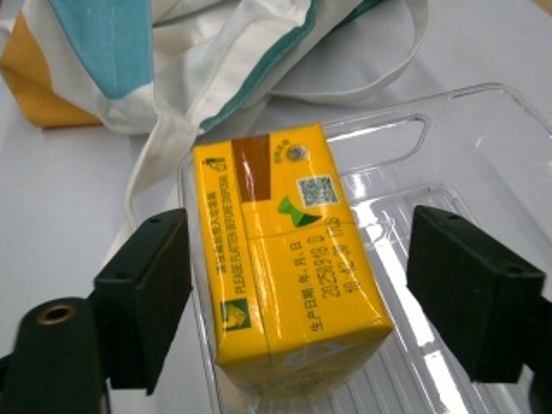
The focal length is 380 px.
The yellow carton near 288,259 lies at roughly 0.09 meters from the camera.
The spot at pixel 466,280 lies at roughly 0.08 meters from the camera.
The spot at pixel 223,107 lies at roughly 0.22 meters from the camera.
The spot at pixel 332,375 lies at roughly 0.12 meters from the camera.
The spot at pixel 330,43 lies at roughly 0.33 meters from the camera.
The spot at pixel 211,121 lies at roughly 0.21 meters from the camera.
